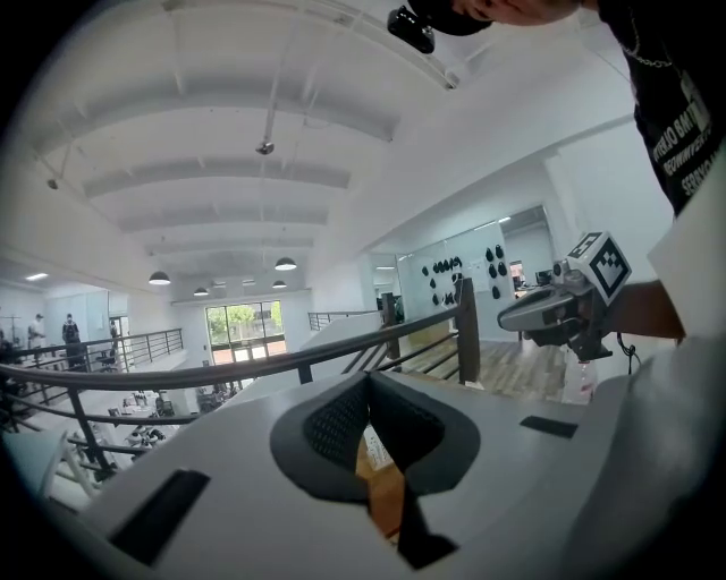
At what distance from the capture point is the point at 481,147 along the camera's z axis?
1212 millimetres

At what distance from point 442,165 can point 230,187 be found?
3.798m

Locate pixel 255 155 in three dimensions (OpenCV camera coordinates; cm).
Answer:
(-184.0, -224.3, 215.8)

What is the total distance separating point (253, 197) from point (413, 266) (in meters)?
4.361

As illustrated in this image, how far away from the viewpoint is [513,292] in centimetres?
264.0

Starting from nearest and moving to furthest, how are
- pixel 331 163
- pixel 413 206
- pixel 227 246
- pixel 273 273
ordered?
pixel 413 206, pixel 331 163, pixel 227 246, pixel 273 273

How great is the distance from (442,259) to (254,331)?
692.3 centimetres

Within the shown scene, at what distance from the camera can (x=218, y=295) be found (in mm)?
5006

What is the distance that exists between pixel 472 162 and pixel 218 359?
9310mm

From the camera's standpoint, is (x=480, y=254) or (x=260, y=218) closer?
(x=480, y=254)

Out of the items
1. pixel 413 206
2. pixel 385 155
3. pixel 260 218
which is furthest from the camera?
pixel 260 218

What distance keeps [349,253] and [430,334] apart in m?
2.649

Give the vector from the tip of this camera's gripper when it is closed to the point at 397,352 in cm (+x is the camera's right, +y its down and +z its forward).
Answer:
(53.7, 103.9, 267.7)

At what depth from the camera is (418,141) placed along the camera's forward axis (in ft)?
5.953

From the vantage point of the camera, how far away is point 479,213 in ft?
8.069

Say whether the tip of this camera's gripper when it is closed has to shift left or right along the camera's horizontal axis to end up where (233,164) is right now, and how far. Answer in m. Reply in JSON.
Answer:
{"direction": "left", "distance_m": 2.322}

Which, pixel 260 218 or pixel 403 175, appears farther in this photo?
pixel 260 218

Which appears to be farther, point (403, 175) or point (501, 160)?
point (403, 175)

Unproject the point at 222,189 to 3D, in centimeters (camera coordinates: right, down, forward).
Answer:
(-290.0, -202.4, 260.6)

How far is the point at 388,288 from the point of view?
502.4 centimetres

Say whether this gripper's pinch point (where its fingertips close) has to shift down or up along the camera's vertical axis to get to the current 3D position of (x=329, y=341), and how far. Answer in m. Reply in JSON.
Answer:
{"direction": "down", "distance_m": 0.700}

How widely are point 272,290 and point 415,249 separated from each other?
204.37 inches

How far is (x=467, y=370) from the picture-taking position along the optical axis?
1.538 meters

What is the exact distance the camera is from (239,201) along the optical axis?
10.314 ft

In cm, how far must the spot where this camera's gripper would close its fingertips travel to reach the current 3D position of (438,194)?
220.2

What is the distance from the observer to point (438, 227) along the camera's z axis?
10.106 feet

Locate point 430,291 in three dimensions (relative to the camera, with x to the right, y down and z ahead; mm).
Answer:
(1684, 75, 4287)
